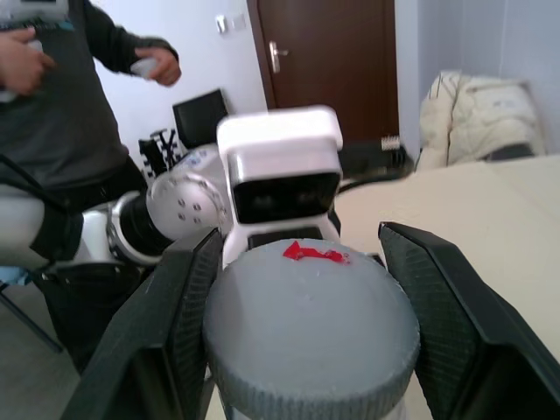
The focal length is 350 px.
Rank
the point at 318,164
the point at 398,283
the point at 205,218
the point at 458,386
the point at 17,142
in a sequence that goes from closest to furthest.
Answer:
the point at 458,386 < the point at 398,283 < the point at 318,164 < the point at 205,218 < the point at 17,142

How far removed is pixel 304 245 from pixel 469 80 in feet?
3.518

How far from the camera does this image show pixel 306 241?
0.094 meters

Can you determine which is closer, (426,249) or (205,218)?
(426,249)

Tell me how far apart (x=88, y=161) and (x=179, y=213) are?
795mm

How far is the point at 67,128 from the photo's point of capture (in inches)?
34.69

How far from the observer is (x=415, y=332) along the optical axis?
0.072 meters

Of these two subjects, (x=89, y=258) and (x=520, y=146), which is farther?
(x=520, y=146)

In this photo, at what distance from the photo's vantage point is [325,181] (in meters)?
0.132

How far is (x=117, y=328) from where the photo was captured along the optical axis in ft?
0.199

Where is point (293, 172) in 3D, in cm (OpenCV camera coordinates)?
(0.6, -1.2, 12.5)

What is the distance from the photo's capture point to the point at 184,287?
0.220ft

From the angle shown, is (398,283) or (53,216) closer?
(398,283)

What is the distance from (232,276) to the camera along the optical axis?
8.4 centimetres

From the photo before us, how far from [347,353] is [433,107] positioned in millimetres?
1075

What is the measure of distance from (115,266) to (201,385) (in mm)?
257

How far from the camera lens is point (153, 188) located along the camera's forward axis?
9.95 inches

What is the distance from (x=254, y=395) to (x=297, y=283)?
0.088 ft

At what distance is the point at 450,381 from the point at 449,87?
3.538 feet

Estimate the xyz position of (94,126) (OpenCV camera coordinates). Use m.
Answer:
(-0.483, -0.209, 0.911)

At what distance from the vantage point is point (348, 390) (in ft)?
0.199

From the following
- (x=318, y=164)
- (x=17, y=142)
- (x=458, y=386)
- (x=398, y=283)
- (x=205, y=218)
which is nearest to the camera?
(x=458, y=386)

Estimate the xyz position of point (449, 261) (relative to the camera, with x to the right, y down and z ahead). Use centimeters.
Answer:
(3.6, 1.2, 7.1)
